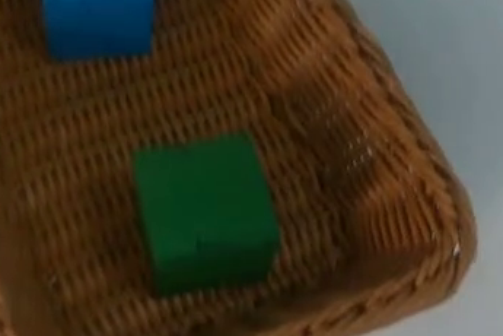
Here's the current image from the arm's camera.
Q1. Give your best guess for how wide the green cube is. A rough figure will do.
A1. 5 cm

